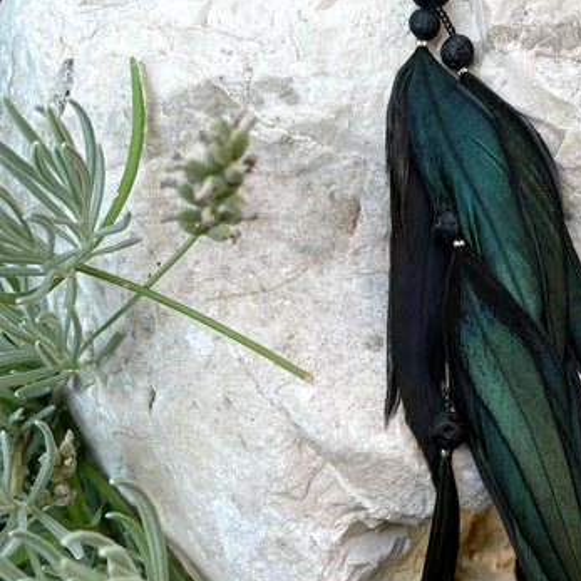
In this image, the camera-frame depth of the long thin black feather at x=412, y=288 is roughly 34 cm.
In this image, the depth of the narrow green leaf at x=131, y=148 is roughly 34 cm.
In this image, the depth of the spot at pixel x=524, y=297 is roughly 34 cm.
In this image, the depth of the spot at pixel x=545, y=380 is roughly 34 cm.
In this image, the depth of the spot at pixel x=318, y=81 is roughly 35 cm.
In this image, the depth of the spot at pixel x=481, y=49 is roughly 35 cm.
